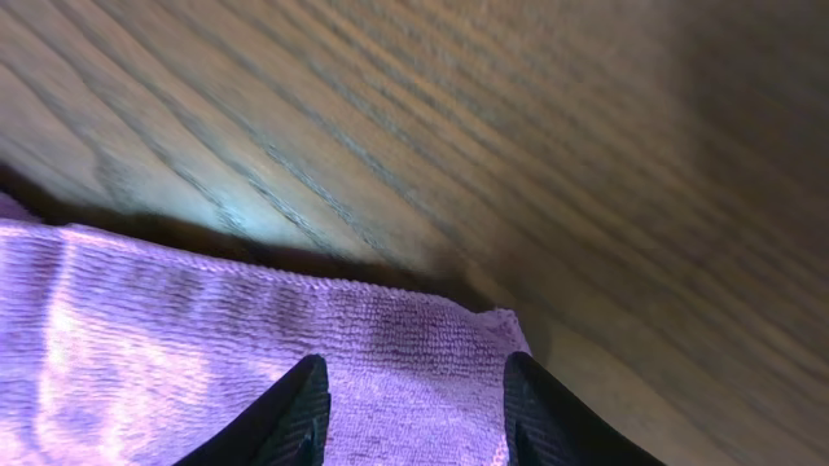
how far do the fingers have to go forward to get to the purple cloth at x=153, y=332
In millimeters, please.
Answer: 24
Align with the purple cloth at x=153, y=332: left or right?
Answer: left
